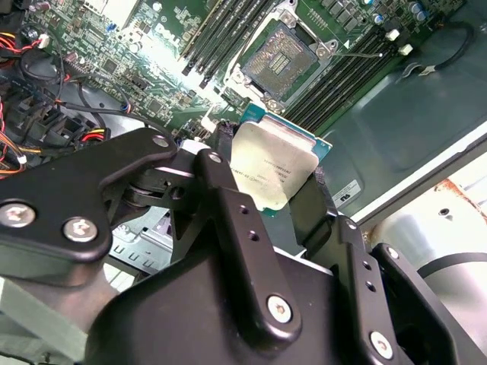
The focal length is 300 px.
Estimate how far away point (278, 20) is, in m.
0.278
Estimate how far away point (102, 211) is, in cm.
7.0
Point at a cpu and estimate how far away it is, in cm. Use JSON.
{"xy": [270, 163], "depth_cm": 14.9}
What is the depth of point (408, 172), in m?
0.205
